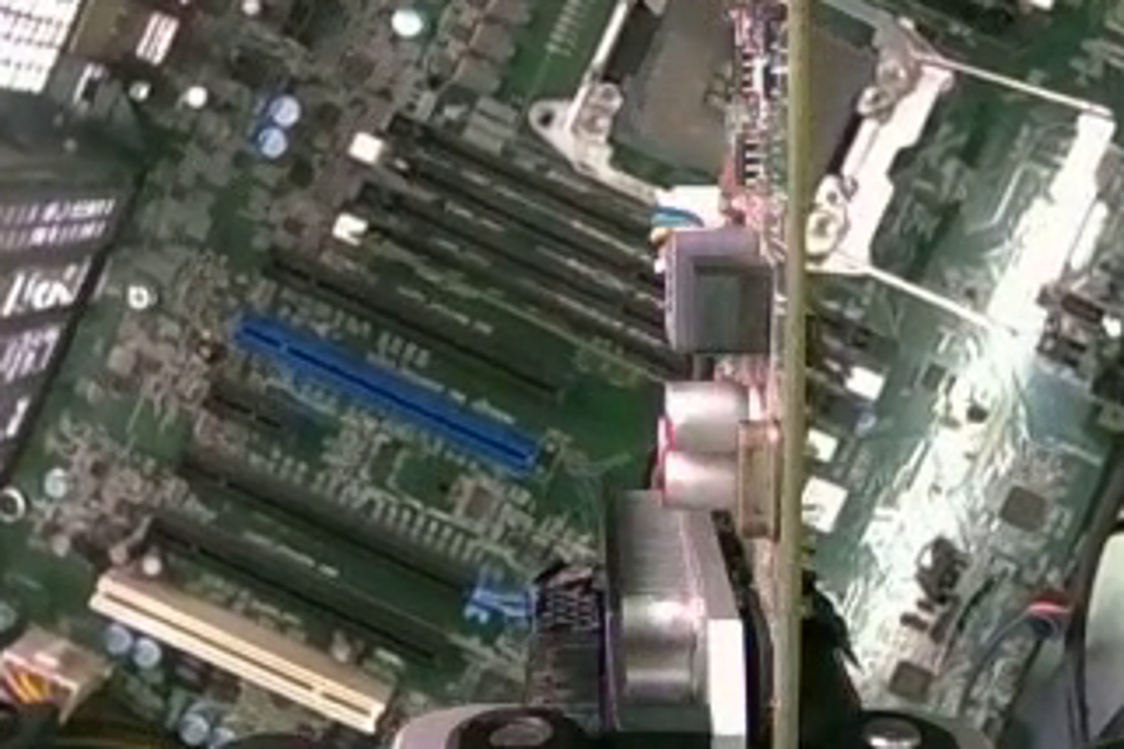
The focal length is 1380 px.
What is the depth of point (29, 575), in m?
0.389
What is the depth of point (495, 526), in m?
0.387
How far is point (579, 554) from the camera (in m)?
0.384
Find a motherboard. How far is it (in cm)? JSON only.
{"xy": [358, 393], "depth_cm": 37.8}
